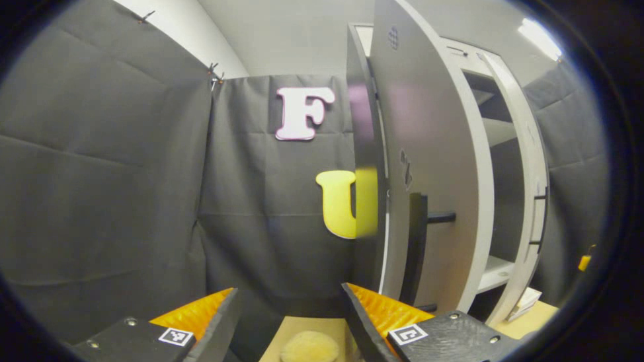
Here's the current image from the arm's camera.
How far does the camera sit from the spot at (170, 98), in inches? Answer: roughly 25.3 inches
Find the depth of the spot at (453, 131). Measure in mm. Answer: roughly 151 millimetres
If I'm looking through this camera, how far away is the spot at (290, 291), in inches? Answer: roughly 30.0 inches
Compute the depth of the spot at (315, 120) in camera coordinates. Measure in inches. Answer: roughly 35.4 inches
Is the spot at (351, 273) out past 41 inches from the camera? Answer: no
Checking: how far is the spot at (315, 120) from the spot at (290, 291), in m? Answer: roughly 0.843 metres
